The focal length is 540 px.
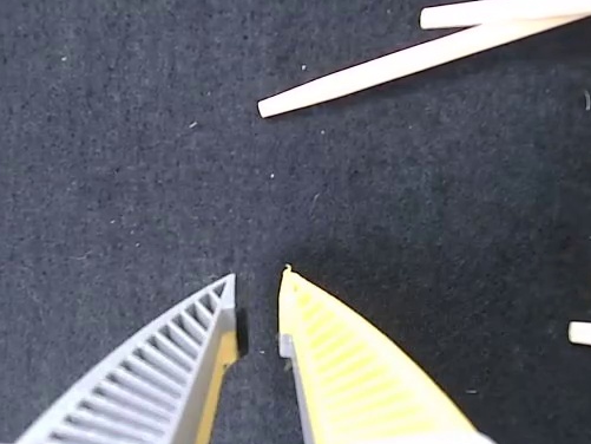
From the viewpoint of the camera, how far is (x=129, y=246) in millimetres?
140

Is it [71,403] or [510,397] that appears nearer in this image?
[71,403]

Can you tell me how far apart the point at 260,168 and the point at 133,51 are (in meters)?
0.047

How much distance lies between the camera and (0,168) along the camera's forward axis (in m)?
0.146

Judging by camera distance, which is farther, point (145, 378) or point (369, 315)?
point (369, 315)

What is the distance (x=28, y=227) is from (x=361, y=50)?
0.329 feet

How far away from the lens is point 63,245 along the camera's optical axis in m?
0.143

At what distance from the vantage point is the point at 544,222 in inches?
4.91

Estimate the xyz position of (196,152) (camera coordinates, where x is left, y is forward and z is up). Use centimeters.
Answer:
(2.6, 13.7, 1.8)

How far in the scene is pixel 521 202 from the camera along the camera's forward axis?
0.411ft

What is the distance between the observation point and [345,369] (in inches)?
3.81

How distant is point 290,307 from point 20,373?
3.28 inches

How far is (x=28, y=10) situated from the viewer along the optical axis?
0.145 meters

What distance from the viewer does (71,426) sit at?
8.1cm

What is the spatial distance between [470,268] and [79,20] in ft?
0.394

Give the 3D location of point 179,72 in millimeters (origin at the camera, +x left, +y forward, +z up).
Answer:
(30, 138, 39)

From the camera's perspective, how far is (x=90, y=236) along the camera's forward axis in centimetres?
14.2

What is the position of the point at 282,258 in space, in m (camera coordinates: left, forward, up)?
(0.003, 0.134, -0.009)

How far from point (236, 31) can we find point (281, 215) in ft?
0.160

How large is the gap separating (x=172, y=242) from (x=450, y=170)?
7.1 cm

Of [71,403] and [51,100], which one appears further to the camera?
[51,100]
